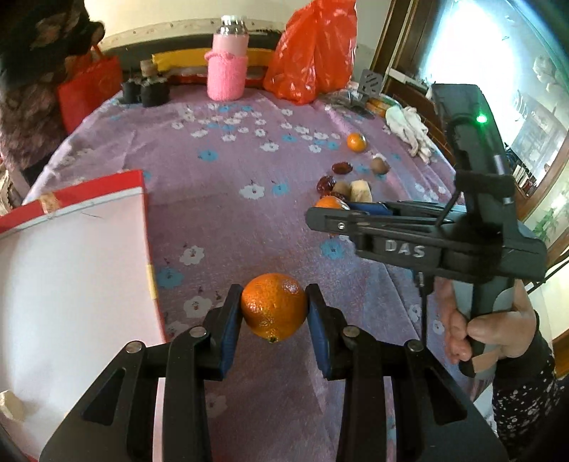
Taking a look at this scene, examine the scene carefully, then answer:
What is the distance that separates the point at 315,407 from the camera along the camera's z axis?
11.5cm

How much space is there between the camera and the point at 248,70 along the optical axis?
0.416 metres

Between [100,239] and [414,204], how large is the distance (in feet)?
0.933

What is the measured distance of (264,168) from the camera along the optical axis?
0.856 feet

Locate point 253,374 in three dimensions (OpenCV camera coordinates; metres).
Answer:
(-0.020, 0.097, 0.124)

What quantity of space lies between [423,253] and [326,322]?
5.6 cm

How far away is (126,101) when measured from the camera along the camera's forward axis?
32.1cm

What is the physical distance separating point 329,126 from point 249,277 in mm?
338

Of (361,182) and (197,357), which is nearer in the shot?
(197,357)

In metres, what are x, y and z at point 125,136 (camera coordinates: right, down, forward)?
(-0.246, -0.150, 0.253)

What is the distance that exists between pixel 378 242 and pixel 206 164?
21.5cm

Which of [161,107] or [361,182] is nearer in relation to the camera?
[361,182]

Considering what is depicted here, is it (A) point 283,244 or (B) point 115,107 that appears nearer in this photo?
(A) point 283,244

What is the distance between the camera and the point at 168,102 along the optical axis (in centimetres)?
34.6

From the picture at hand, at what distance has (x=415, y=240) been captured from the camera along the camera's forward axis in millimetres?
91

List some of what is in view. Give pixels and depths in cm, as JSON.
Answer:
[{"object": "red box", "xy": [89, 192], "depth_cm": 15.4}, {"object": "white cloth", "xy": [410, 131], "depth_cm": 42.1}]

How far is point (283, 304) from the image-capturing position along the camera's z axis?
9.9cm

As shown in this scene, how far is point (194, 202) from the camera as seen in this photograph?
0.674ft
